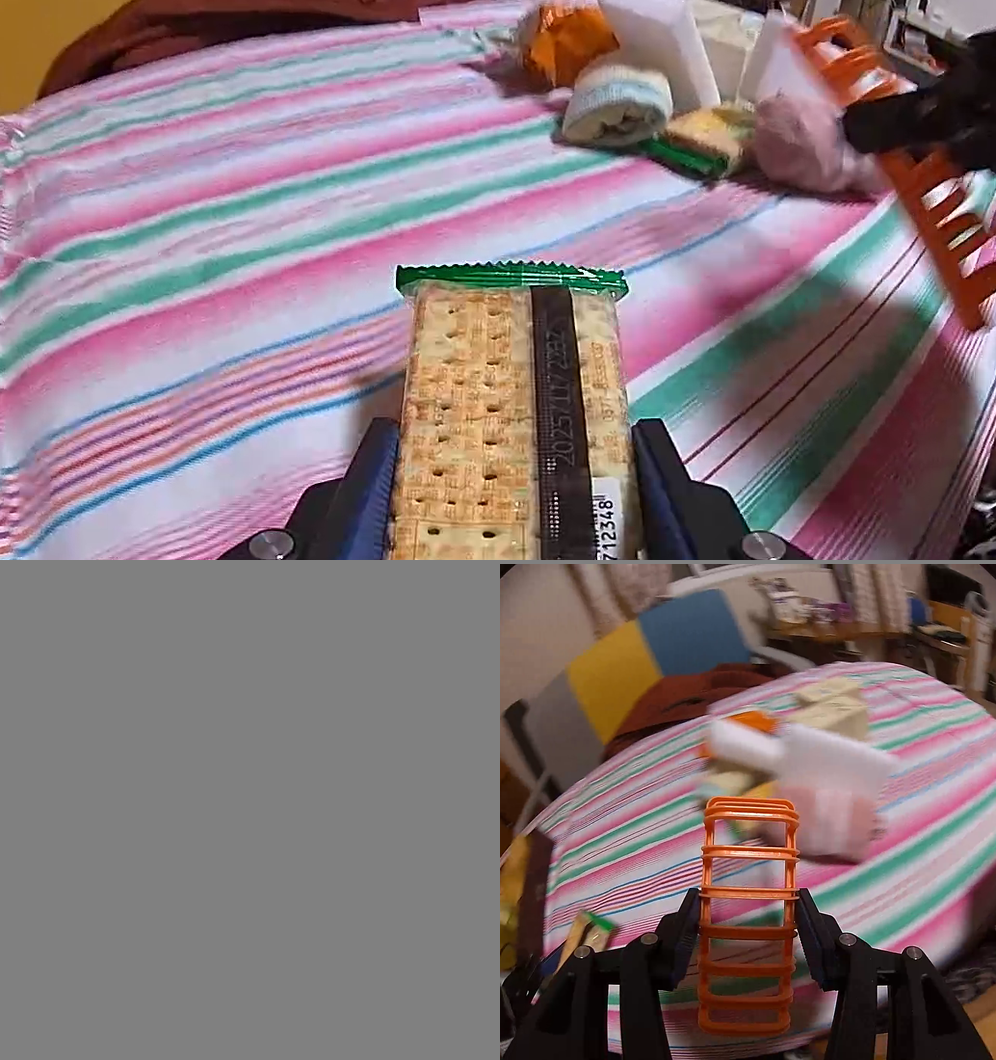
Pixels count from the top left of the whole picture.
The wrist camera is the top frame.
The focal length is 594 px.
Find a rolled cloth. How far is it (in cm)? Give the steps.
Location: (615, 101)
Endpoints: (572, 91), (666, 126)
Span in pixels = √((666 − 572)² + (126 − 91)²) = 100 px
True span ≈ 5.5 cm
Depth = focal length × true span / span in pixels = 594 × 5.5 / 100 = 32.7 cm
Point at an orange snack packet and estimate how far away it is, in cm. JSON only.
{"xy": [568, 38], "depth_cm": 36.3}
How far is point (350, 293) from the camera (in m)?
0.202
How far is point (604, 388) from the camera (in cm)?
11.2
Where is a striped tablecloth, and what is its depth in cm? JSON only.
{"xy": [192, 275], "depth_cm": 19.8}
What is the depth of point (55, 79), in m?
0.471
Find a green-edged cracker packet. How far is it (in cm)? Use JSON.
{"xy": [708, 135], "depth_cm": 30.6}
